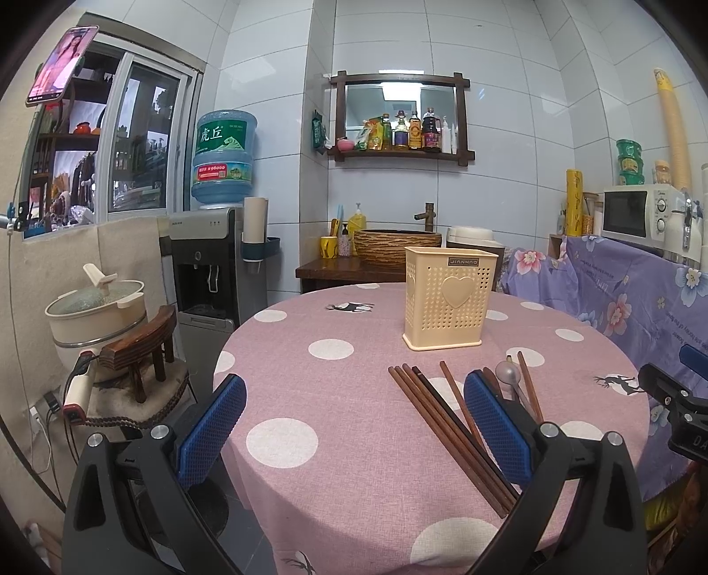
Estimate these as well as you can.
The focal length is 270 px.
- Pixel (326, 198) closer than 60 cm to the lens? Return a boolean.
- False
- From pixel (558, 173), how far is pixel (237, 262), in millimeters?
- The distance is about 1723 mm.
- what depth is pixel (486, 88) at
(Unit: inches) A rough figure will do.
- About 42 in from the camera.
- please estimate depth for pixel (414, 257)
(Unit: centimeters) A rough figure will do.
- It's about 38 cm away.
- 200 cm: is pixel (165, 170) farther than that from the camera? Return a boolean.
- False
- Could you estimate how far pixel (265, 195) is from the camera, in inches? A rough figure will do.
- The depth is 42 in.
